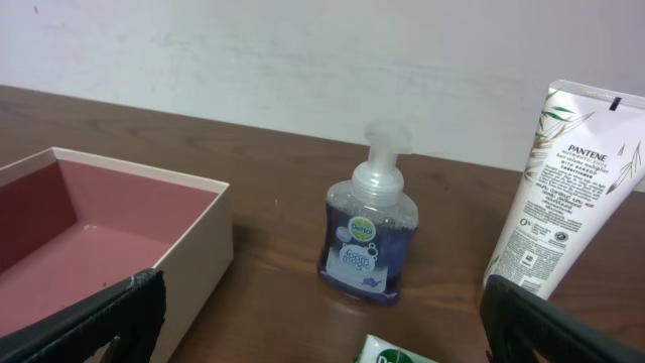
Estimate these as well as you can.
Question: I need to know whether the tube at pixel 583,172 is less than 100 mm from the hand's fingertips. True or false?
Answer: false

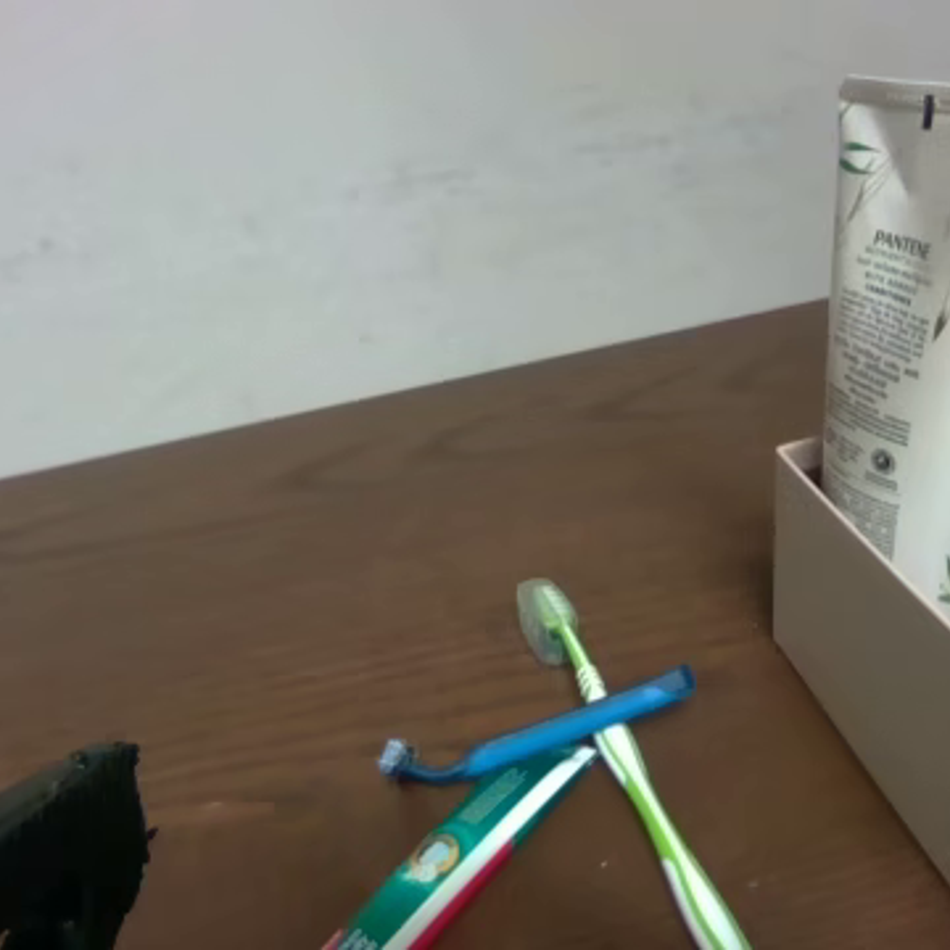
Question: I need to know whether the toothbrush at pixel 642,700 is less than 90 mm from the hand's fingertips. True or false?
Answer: false

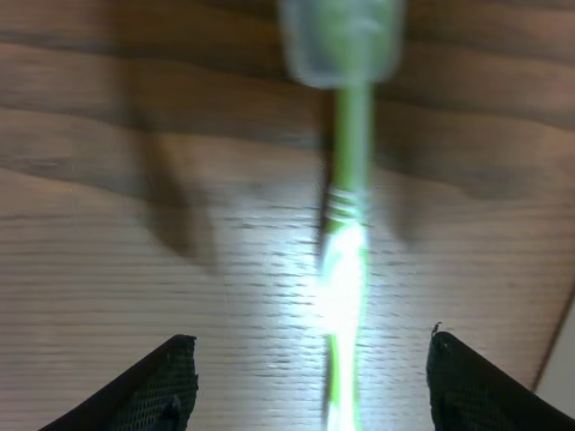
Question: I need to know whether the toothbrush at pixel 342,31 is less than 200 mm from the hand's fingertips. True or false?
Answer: true

